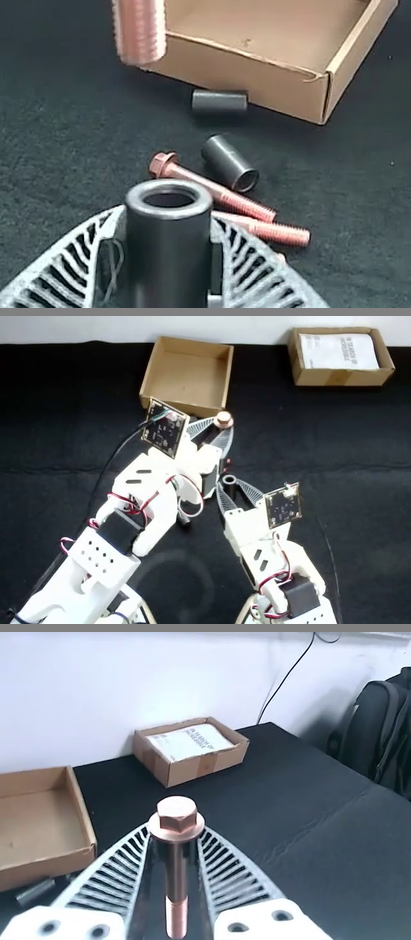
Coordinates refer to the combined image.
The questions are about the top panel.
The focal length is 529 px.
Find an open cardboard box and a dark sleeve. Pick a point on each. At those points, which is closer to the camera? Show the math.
Open cardboard box: at (251, 76), depth ≈ 33.9 cm
Dark sleeve: at (167, 268), depth ≈ 12.0 cm
Comparison: 12.0 < 33.9
Closer to the camera: dark sleeve
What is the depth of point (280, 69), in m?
0.323
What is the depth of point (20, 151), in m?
0.346
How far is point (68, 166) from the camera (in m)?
0.332
